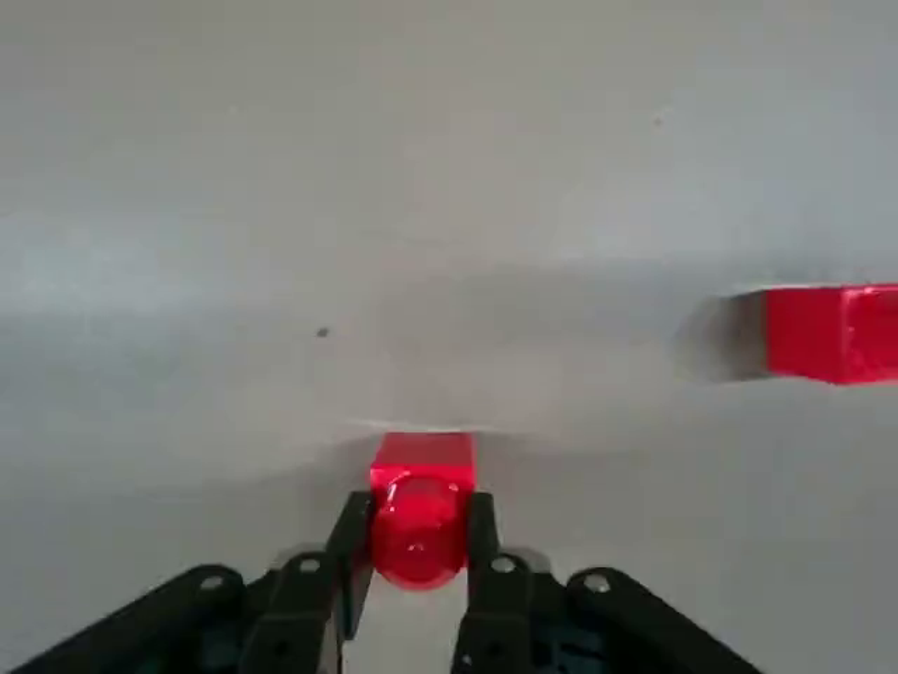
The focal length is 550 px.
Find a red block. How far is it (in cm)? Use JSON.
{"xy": [834, 336], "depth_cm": 15.6}
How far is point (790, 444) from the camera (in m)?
0.20
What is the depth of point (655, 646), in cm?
8.5
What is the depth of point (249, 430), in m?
0.18
